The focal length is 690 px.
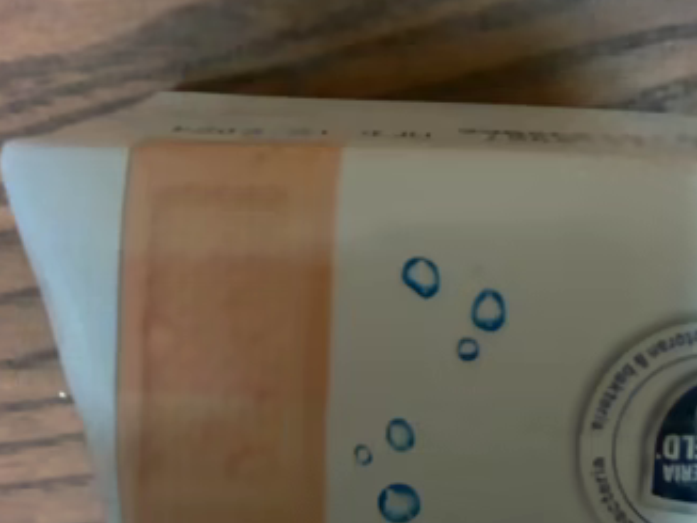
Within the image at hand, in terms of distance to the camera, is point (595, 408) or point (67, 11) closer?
point (595, 408)

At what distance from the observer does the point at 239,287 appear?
0.191 feet

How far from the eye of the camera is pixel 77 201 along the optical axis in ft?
0.194

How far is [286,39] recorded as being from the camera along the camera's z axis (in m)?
0.097

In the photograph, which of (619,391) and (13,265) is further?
(13,265)

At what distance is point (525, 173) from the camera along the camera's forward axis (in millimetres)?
54

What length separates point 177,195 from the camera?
0.058 m

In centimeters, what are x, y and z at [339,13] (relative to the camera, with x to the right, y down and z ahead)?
(-0.1, -3.3, 9.5)

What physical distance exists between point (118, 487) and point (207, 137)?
0.106 ft

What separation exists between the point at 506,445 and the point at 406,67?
5.7cm

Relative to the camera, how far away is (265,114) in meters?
0.077

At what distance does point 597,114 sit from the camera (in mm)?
84

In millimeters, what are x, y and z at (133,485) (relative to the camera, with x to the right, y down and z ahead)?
(-19, 20, 63)

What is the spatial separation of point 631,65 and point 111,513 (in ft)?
0.269

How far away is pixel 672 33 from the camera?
0.292 ft

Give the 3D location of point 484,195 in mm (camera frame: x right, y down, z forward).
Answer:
(11, -5, 54)

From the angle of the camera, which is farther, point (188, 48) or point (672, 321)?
point (188, 48)

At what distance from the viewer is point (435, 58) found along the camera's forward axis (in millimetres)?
95

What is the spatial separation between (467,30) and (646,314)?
0.053 meters

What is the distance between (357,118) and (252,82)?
0.092 ft

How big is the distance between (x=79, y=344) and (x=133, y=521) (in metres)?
0.017
